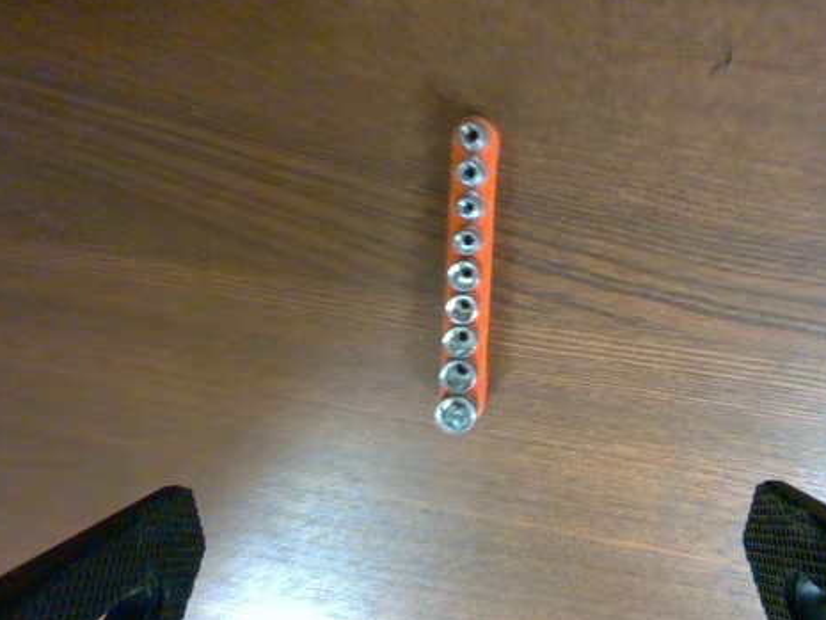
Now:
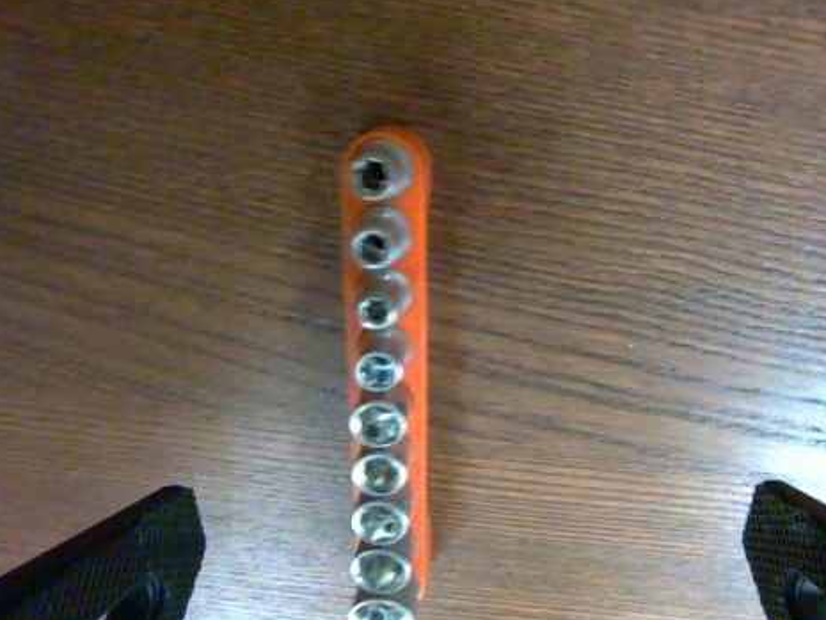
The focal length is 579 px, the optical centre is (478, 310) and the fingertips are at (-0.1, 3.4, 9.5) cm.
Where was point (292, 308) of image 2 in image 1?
[412, 220]
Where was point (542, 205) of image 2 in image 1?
[560, 161]
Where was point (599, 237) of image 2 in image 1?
[592, 180]
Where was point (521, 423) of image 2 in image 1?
[547, 299]
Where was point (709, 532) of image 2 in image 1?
[667, 382]
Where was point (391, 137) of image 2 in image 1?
[481, 119]
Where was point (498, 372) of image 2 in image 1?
[534, 264]
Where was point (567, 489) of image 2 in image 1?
[574, 346]
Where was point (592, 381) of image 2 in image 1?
[590, 271]
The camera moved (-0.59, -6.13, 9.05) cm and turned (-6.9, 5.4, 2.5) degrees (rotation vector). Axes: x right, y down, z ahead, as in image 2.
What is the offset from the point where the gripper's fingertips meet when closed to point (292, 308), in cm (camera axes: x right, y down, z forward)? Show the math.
Match in image 1: (412, 220)
Lens distortion: small
With the camera's turn undone = (412, 220) rotated by (6.9, -5.4, -2.5) degrees = (348, 149)
Parallax in y = 149 - 308 = -159 px
Pixels from centre = 149 - 310 = -161 px
Depth = (focal length · move down - pixels from centre · move ahead) / parallax = (579 · (-6.13) - (-161) · 9.05) / (-159) = (-3549.27 - (-1457.05)) / (-159) = -2092.22 / (-159) = 13.2 cm
Right of the camera = (x - centre x) · depth / focal length = (292 - 478) · 13.2 / 579 = -4.2 cm
Down from the camera = (y - centre y) · depth / focal length = (308 - 310) · 13.2 / 579 = 0.0 cm
Offset = (right, down, depth) - fingertips = (-4.2, 0.0, 13.2) - (-0.1, 3.4, 9.5) = (-4.1, -3.4, 3.7) cm
Between the fingers? no
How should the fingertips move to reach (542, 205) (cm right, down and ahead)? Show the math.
Match in image 1: (560, 161)
Lens distortion: small
With the camera's turn undone = (560, 161) rotated by (6.9, -5.4, -2.5) degrees = (499, 83)
Parallax in y = 83 - 205 = -122 px
Pixels from centre = 83 - 310 = -227 px
Depth = (focal length · move down - pixels from centre · move ahead) / parallax = (579 · (-6.13) - (-227) · 9.05) / (-122) = (-3549.27 - (-2054.35)) / (-122) = -1494.92 / (-122) = 12.3 cm
Right of the camera = (x - centre x) · depth / focal length = (542 - 478) · 12.3 / 579 = 1.4 cm
Down from the camera = (y - centre y) · depth / focal length = (205 - 310) · 12.3 / 579 = -2.2 cm
Offset = (right, down, depth) - fingertips = (1.4, -2.2, 12.3) - (-0.1, 3.4, 9.5) = (1.5, -5.6, 2.8) cm
Between the fingers? no
